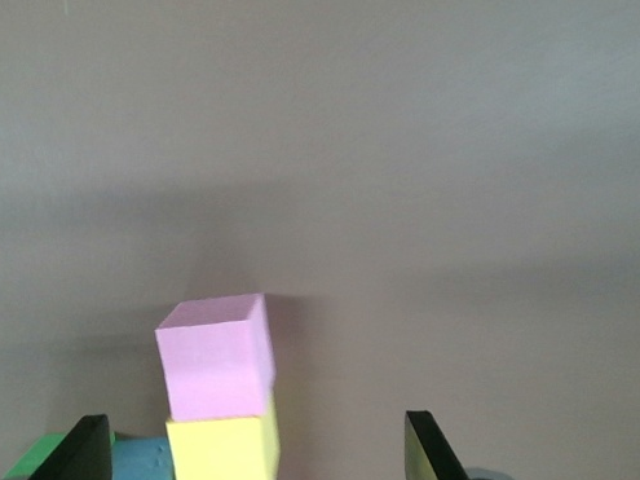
In the real scene, pixel (120, 158) and pixel (498, 232) are separated by 27.0 cm, point to point.
Measured in 3D, the distance from pixel (520, 457) to pixel (197, 278) is 27.6 cm.
Pixel (273, 318) has a depth from the camera of 36.7 cm.
